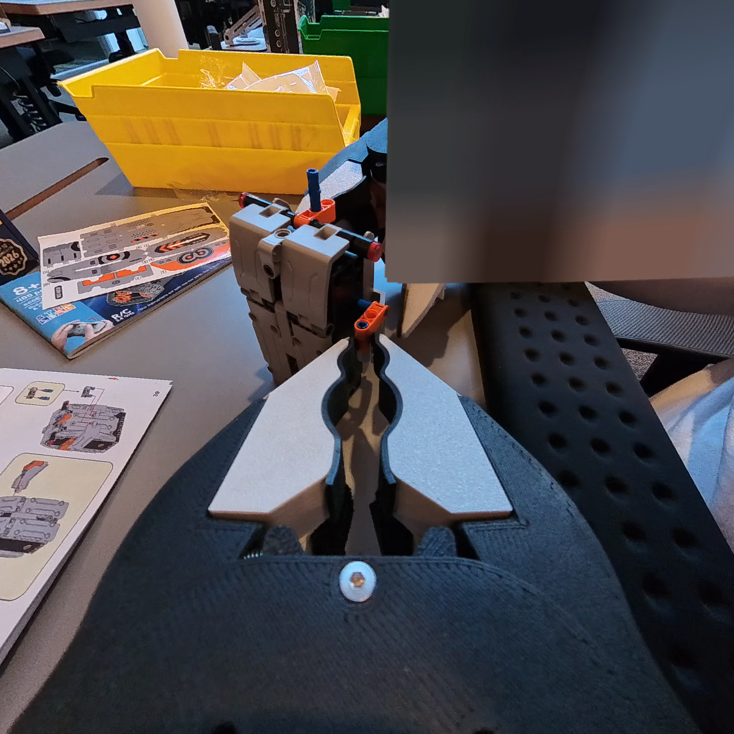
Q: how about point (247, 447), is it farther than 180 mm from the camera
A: Nope
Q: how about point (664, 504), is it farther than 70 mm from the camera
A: Yep
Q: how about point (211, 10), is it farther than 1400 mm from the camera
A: Yep
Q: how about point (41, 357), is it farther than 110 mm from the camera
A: Yep
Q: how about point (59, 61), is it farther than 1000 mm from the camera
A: Yep
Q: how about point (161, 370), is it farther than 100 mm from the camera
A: Yep
